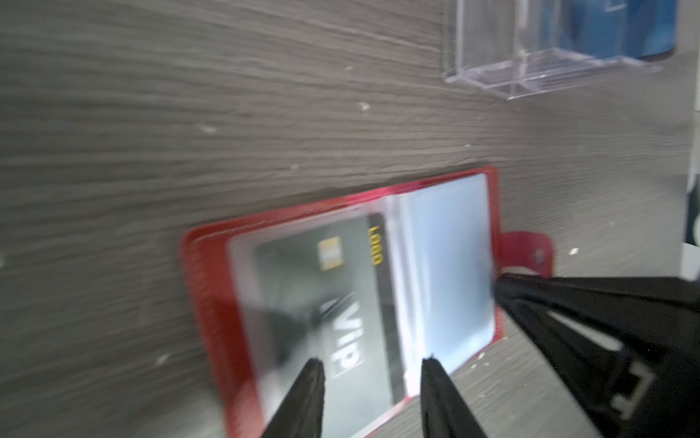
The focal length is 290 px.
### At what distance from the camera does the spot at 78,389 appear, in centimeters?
8.7

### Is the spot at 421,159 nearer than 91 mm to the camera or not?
no

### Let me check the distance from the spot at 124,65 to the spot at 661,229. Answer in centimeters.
57.6

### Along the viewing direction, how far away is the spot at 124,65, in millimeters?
84

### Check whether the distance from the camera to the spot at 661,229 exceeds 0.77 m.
no

